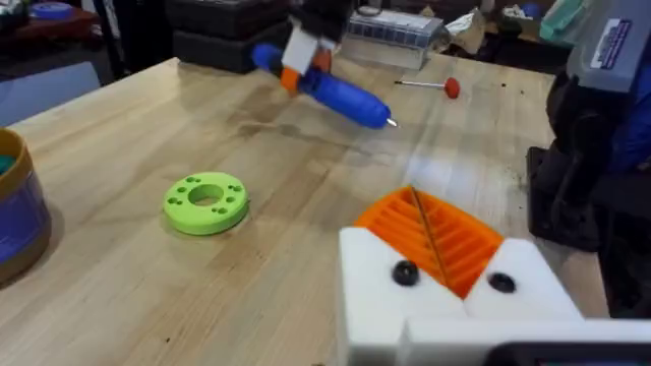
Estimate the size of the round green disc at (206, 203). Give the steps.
Real size ~ 8.7 cm
Edge pixels: (164, 203), (247, 203)
Size in pixels = 247 - 164 = 83 px
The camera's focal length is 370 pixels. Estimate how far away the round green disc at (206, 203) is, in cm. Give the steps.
Depth = focal length * real size / size in pixels = 370 * 8.7 / 83 = 38.8 cm
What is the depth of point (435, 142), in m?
0.568
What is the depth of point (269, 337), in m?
0.301
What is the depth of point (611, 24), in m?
0.338
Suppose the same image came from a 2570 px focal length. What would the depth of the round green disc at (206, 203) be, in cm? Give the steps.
Depth = focal length * real size / size in pixels = 2570 * 8.7 / 83 = 269.4 cm
